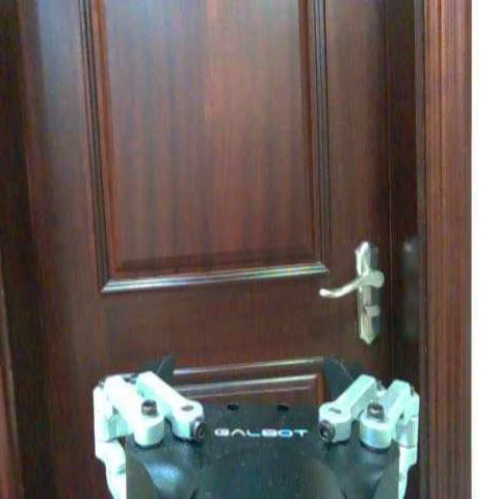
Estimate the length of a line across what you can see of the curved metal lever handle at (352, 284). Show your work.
Physical span: about 11.6 cm
Opposite edges: (319, 293), (383, 277)
Apparent span = sqrt((383 - 319)^2 + (293 - 277)^2) = 66 px
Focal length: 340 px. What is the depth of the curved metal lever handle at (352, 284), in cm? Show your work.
Distance = focal length * physical span / apparent span = 340 * 11.6 / 66 = 59.8 cm
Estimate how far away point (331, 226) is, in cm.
63.7
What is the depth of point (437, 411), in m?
0.538
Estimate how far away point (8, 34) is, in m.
0.585
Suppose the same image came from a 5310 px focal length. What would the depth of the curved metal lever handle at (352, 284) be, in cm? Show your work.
Distance = focal length * physical span / apparent span = 5310 * 11.6 / 66 = 933.3 cm
